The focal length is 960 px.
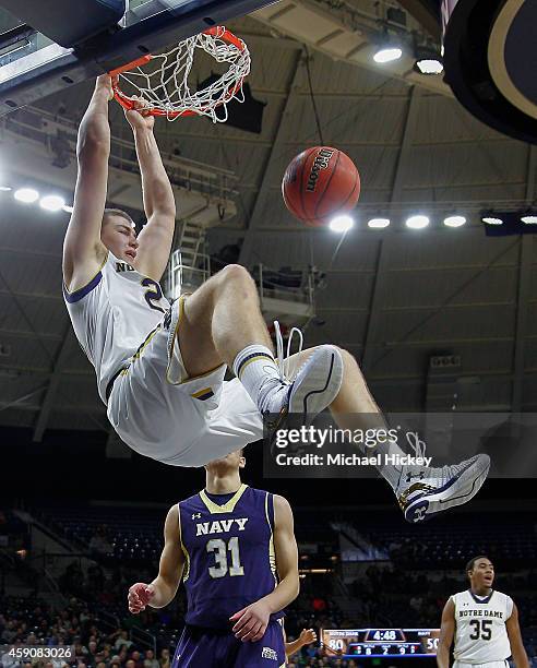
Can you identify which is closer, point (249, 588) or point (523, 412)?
point (249, 588)

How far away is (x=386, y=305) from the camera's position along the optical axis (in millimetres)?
22219

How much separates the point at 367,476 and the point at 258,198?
9.03 m

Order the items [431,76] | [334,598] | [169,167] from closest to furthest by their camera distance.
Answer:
[431,76] < [169,167] < [334,598]

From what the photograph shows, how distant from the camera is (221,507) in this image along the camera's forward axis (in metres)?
5.49

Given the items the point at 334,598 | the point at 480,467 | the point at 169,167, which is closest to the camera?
the point at 480,467

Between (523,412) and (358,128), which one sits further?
(523,412)

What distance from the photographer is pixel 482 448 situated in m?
23.1

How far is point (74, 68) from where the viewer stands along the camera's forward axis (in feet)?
13.0

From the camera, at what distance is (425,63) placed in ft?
45.0

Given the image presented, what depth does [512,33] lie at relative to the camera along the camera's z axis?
3750mm

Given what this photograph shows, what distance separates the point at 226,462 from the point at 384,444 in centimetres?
186

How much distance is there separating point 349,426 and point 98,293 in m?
1.35

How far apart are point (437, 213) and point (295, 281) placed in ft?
10.2

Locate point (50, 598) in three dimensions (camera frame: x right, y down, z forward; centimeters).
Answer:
(-464, 564, 2050)

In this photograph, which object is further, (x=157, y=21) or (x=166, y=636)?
(x=166, y=636)

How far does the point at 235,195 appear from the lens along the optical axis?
18.4m

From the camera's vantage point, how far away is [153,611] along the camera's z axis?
64.2 ft

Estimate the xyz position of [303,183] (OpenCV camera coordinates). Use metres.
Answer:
(0.22, -0.92, 5.92)

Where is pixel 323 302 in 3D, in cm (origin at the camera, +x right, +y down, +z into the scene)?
(127, -72, 2214)

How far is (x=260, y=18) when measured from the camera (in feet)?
43.7

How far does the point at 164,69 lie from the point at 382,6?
9858 millimetres

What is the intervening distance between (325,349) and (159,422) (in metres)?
1.09
